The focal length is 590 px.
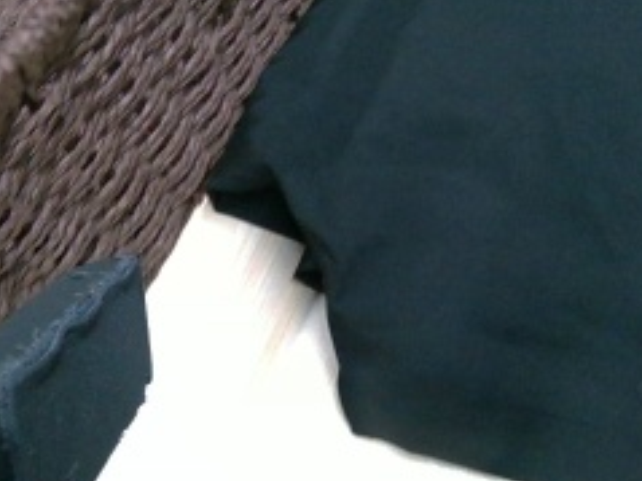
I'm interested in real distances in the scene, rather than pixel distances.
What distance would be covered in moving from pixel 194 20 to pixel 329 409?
148 millimetres

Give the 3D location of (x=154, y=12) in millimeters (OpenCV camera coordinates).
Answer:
(-52, -71, 185)

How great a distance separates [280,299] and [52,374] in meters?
0.168

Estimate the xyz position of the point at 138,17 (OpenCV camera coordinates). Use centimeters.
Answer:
(-5.5, -6.7, 17.8)

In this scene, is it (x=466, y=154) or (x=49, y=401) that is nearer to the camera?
(x=49, y=401)

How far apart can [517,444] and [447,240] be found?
7.5 cm

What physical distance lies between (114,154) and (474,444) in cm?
15.6

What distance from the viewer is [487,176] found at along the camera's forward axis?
0.219 m

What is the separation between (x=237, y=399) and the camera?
22.2cm

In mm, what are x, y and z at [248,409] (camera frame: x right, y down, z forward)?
(-27, 64, 220)

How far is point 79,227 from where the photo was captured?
0.192m

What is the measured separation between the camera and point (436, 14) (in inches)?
9.97

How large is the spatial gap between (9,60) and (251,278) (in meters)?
0.124

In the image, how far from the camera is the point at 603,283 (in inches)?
7.73

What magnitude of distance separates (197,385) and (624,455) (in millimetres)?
153

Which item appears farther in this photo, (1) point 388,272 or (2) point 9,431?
(1) point 388,272

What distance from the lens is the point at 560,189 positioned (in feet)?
0.692

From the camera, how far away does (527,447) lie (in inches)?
7.66

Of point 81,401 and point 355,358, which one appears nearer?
point 81,401

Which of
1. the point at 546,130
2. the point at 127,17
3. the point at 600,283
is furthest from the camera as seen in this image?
the point at 546,130

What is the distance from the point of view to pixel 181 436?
0.219 metres

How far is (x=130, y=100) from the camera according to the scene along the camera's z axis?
190 mm

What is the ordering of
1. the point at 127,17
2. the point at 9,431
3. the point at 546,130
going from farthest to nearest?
the point at 546,130, the point at 127,17, the point at 9,431
